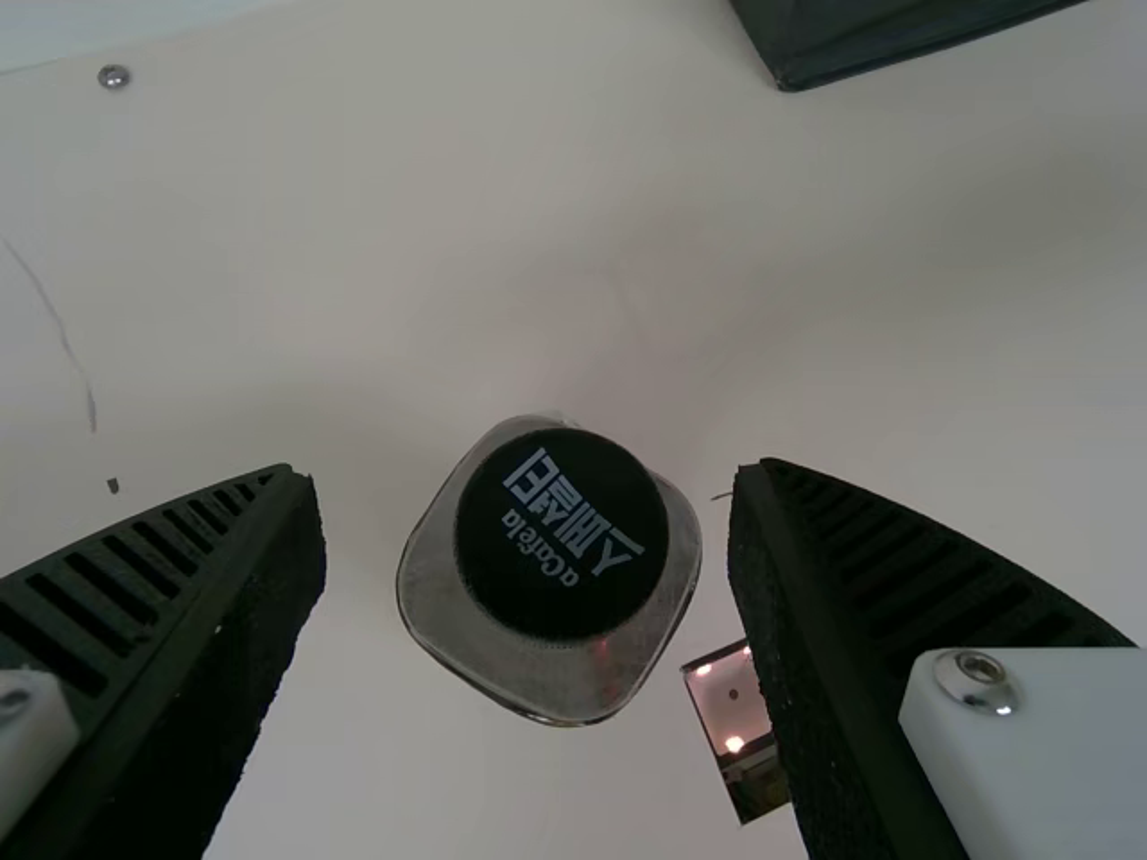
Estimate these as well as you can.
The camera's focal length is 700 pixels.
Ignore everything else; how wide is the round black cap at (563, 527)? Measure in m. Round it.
about 0.04 metres
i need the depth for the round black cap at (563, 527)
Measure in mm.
about 126 millimetres
